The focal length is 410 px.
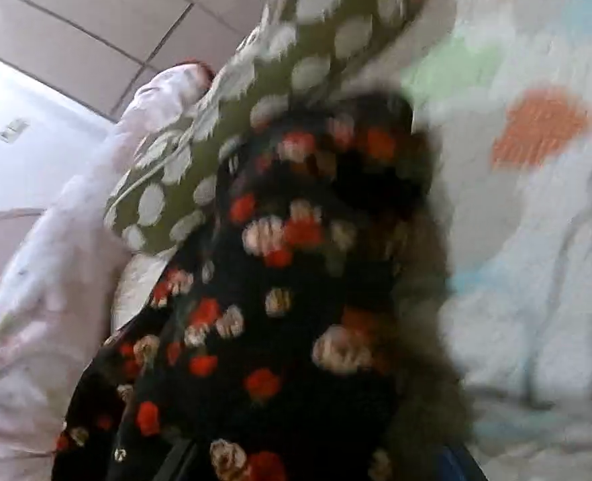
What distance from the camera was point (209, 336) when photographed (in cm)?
14.0

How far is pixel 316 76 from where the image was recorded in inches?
14.13

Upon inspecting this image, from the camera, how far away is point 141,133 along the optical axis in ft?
2.714

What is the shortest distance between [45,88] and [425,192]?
8.029 feet

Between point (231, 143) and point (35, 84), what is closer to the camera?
point (231, 143)

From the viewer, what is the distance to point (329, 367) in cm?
12.5

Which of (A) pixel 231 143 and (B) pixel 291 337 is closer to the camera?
(B) pixel 291 337

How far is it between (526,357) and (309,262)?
8.8 cm

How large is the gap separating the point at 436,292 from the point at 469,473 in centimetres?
10.8

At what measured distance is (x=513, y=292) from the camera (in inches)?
5.84

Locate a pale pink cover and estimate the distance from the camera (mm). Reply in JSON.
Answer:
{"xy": [23, 330], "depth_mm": 501}

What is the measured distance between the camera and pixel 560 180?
0.156 meters

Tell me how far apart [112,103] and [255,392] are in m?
2.379

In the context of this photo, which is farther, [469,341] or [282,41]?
[282,41]

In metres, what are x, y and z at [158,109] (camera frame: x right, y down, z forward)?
(-0.320, -0.322, 0.909)

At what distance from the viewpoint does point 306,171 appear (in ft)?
0.619

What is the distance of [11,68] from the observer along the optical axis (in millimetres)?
1805

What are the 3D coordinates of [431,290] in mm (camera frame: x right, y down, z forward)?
(62, 22, 182)
